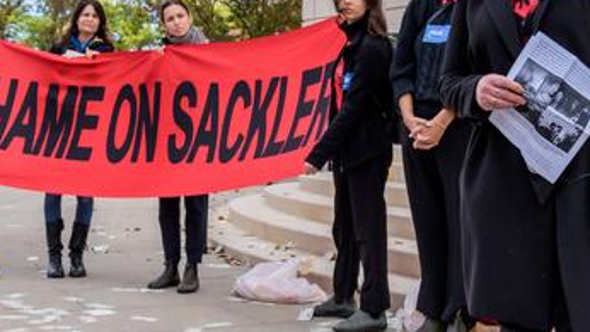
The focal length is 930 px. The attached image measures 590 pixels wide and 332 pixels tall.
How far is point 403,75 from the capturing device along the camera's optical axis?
5.21 metres

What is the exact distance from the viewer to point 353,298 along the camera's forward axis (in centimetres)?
645

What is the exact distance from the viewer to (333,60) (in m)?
7.25

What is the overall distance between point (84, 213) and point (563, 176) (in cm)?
564

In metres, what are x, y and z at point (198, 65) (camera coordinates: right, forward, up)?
(-0.79, 7.60, 0.83)

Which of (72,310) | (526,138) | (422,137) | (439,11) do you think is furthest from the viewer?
(72,310)

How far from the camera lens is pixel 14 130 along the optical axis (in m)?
7.99

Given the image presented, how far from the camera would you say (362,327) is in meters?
5.71

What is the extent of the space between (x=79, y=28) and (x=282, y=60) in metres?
1.87

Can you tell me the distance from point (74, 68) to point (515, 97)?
229 inches

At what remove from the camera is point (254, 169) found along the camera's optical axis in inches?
290

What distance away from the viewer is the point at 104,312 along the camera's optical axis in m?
6.23

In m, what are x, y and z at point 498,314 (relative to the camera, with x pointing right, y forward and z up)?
(0.60, 2.79, -0.44)

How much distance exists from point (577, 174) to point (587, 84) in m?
0.26

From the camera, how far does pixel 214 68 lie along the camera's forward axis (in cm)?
759

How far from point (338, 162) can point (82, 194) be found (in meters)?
2.73

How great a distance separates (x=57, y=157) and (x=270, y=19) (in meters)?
18.4

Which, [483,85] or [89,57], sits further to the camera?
[89,57]

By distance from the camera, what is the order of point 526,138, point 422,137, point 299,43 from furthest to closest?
point 299,43, point 422,137, point 526,138

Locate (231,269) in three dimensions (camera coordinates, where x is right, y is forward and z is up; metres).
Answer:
(-0.58, 8.44, -0.94)

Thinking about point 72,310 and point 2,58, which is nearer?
point 72,310

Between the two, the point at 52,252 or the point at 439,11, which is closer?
the point at 439,11

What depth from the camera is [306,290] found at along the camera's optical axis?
6793 mm
